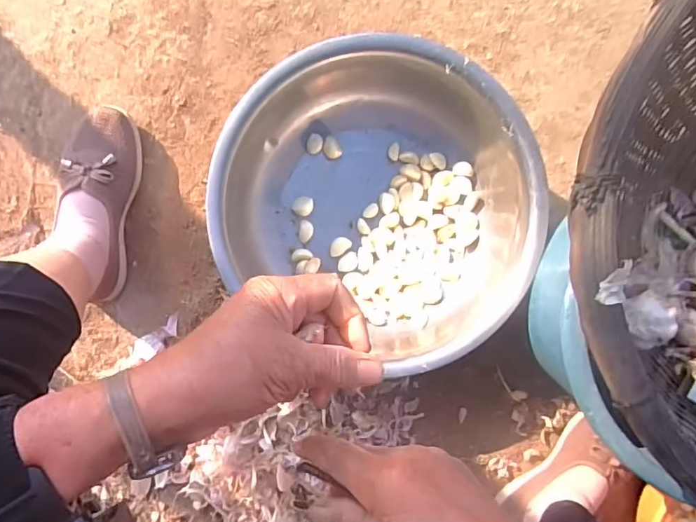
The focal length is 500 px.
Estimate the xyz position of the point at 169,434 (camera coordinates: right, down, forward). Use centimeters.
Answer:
(-8.4, 8.1, 22.6)

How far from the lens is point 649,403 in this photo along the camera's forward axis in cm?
30.3

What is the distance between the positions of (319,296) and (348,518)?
0.402 feet

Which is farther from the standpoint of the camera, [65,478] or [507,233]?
[507,233]

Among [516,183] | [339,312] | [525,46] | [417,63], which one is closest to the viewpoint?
[339,312]

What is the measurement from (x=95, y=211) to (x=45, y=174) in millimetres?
121

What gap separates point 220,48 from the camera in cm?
61.3

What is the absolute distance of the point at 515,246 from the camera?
607 millimetres

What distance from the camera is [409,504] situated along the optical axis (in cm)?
24.6

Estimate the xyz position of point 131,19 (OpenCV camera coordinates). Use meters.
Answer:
(-0.262, -0.291, 0.599)

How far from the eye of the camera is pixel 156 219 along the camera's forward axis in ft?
2.073

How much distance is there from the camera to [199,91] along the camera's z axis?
0.614 metres

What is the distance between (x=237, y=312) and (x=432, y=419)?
476 mm

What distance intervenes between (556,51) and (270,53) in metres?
0.361

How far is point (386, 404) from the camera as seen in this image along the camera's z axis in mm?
652

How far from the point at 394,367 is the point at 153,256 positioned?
34.2 cm

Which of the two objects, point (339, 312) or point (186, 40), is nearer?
point (339, 312)

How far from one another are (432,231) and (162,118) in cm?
36.5

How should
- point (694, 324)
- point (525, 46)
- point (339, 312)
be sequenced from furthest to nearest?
point (525, 46) > point (694, 324) > point (339, 312)

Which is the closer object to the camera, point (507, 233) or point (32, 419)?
point (32, 419)

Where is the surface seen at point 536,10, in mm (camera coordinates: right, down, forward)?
(238, -319, 663)

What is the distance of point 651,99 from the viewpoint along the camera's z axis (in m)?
0.373

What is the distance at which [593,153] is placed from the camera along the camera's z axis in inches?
11.52
